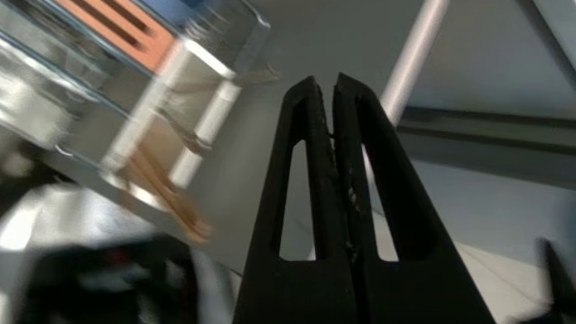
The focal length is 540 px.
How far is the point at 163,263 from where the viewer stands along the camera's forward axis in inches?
38.13

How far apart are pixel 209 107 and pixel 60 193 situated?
0.358m

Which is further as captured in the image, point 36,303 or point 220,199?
point 36,303

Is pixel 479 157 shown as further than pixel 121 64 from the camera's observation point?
Yes

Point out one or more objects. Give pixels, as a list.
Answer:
- pull-out dish rack (0, 32)

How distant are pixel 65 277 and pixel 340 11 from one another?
1.920 ft

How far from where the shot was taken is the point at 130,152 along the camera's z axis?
51.4 centimetres

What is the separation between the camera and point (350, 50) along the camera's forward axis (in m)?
0.490

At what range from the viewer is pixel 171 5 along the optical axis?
50.7 cm

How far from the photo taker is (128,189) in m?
0.508

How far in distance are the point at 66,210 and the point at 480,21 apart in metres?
0.617

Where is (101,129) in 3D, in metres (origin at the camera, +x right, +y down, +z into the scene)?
(-0.190, -0.034, 0.540)

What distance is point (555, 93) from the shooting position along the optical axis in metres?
0.666

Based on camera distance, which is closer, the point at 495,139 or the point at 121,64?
the point at 121,64

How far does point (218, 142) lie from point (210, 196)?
59mm

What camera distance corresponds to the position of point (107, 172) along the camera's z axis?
19.46 inches

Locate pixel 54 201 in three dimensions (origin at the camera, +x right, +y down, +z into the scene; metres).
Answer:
(-0.339, 0.056, 0.777)

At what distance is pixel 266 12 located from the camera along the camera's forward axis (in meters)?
0.622
